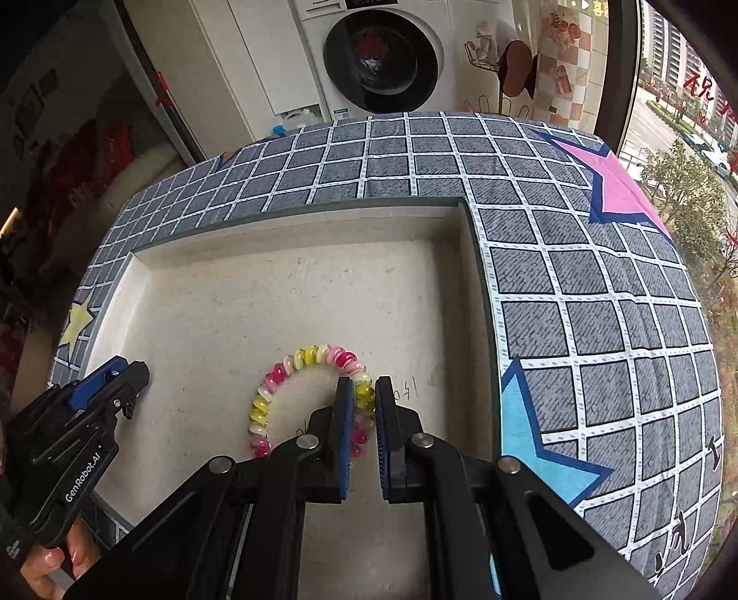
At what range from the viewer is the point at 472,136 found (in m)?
0.232

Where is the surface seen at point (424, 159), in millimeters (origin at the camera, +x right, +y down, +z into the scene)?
(57, -139, 221)

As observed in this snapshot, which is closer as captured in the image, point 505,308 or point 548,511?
point 548,511

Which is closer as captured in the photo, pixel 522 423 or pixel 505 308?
pixel 522 423

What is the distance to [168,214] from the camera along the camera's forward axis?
0.282 metres

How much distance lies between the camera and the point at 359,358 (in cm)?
14.3

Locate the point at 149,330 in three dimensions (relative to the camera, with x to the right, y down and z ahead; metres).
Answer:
(-0.177, 0.013, 0.189)

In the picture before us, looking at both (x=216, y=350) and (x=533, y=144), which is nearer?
(x=216, y=350)

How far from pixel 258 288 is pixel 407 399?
0.386 feet

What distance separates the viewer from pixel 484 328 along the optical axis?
0.364 feet

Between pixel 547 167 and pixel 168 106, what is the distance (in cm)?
123.9

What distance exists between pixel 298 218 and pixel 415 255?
0.248 feet

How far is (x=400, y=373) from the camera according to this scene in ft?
0.442

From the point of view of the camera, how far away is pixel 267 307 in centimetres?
17.0

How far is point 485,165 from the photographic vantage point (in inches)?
8.05

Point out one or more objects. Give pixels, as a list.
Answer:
- coil band (295, 364)

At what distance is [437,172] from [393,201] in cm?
8.9

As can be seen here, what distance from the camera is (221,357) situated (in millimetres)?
159
